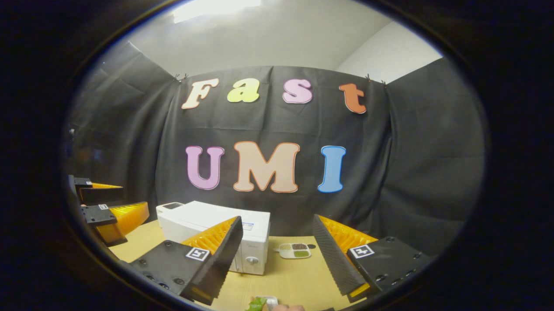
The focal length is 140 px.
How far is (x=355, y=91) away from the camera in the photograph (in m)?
0.81

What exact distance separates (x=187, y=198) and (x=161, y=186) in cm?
28.8

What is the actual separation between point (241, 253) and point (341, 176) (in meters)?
0.70

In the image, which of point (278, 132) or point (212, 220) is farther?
point (278, 132)

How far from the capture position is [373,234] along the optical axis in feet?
2.14

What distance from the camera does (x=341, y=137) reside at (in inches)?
31.19

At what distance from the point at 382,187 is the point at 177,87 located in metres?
1.90

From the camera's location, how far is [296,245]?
61.5cm

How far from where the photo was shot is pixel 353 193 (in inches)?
29.25

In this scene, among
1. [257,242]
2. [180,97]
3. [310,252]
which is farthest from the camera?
[180,97]

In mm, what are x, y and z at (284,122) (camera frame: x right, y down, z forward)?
(46, -228, 825)

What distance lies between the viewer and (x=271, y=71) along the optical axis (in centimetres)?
90.5

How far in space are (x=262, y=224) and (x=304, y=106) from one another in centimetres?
78.6

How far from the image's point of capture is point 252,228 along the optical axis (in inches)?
17.42

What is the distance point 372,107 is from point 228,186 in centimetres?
114.6

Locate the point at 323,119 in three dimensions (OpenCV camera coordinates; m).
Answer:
(0.286, -0.254, 0.811)

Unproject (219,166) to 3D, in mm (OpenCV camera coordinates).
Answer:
(-346, 73, 790)

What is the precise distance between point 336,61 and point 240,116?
2.38 metres

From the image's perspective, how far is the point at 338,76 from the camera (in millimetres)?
861

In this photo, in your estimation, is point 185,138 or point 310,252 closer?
point 310,252

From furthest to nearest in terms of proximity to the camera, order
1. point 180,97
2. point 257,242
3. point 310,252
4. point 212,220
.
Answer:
point 180,97 → point 310,252 → point 212,220 → point 257,242

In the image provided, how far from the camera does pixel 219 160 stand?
79.3 cm
